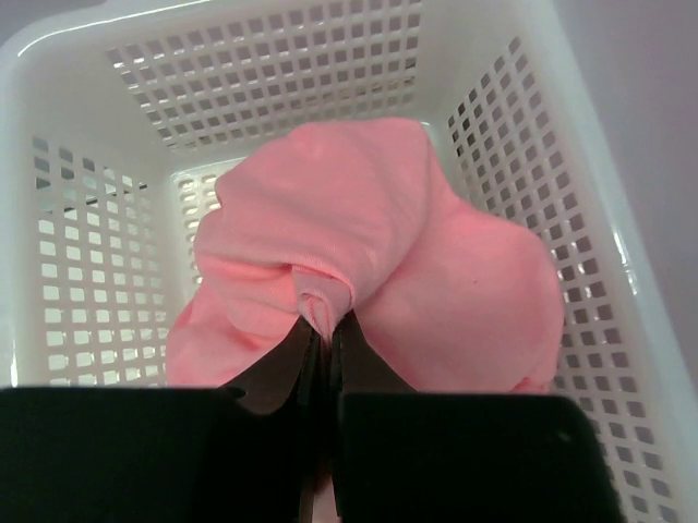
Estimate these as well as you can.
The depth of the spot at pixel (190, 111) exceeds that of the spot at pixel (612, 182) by 64 millimetres.
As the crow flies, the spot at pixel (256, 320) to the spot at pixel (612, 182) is 155 millimetres.
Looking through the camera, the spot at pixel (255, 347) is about 142 millimetres away.
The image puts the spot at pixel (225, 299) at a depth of 148 millimetres.
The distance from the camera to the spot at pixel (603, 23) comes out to 298 millimetres.
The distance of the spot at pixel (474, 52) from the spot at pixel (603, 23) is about 144 millimetres.
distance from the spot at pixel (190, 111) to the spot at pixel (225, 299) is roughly 145 millimetres
